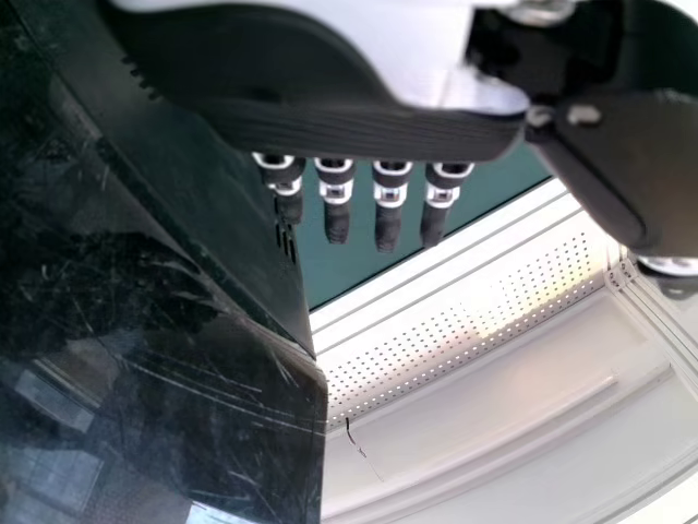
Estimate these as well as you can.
Quick one: depth of the spot at pixel (106, 481)? Answer: roughly 86 mm
What's the distance to the spot at pixel (149, 491) from the camera position? Answer: roughly 95 mm
How far is the spot at pixel (69, 503) from where the picture was taken? Answer: roughly 74 mm
how far away is the spot at pixel (84, 496) from the camera in this shot Answer: roughly 79 mm
need distance the spot at pixel (44, 391) to the spot at pixel (84, 496) Answer: roughly 27 mm
